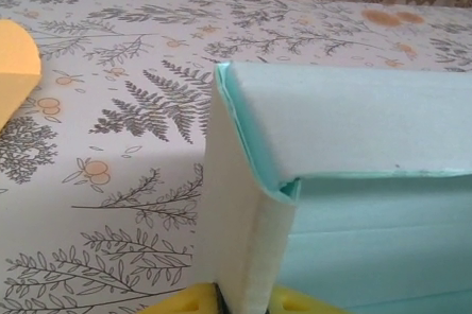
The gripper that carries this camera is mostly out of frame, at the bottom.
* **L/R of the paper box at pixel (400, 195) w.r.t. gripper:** Right.
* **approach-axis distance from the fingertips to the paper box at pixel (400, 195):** 3.7 cm.
